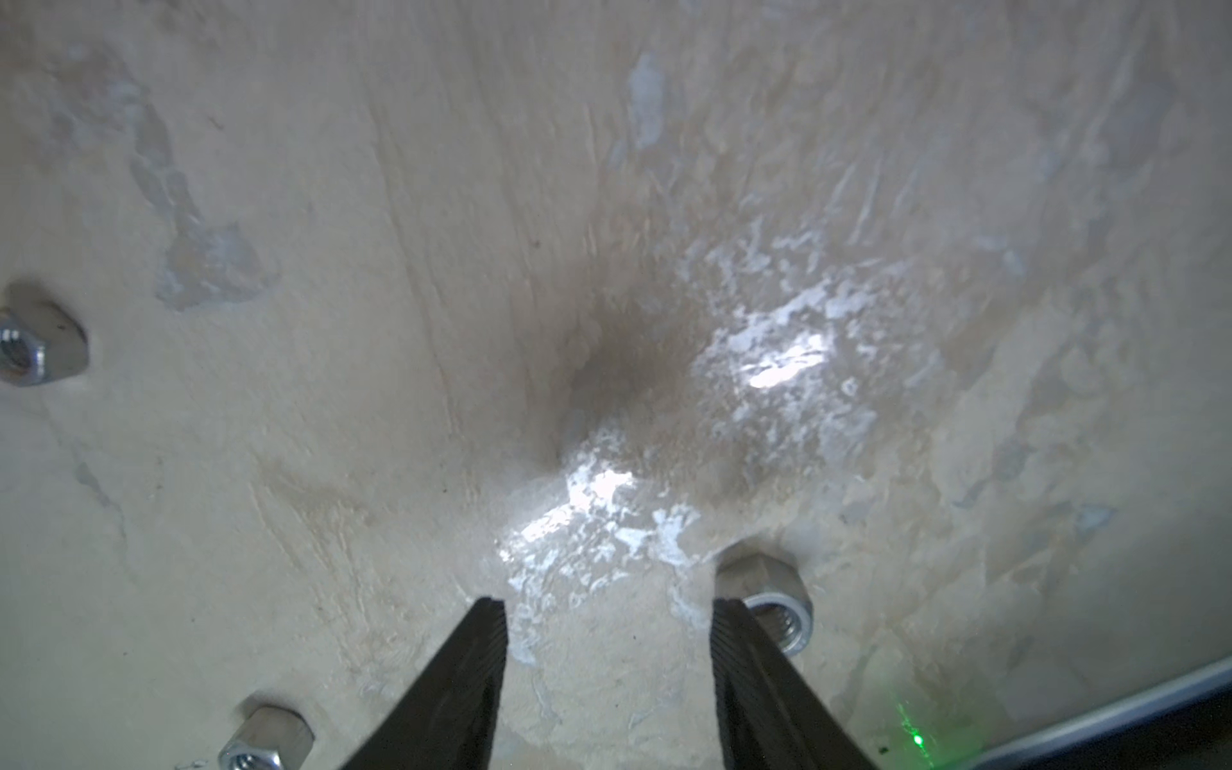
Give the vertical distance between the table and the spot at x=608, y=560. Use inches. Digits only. 0.0
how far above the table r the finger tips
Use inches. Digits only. 1.2
